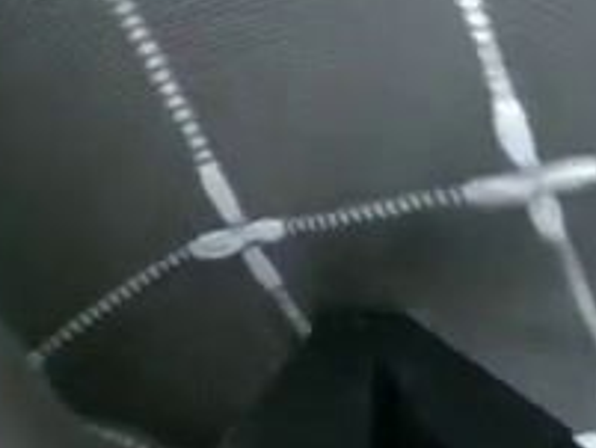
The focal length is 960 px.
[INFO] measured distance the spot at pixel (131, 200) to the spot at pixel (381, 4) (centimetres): 3.3
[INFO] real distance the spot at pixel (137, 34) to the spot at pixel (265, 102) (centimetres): 1.5
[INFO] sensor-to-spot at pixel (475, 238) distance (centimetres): 10.3
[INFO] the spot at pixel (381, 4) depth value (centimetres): 9.4
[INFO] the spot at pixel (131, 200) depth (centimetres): 10.2
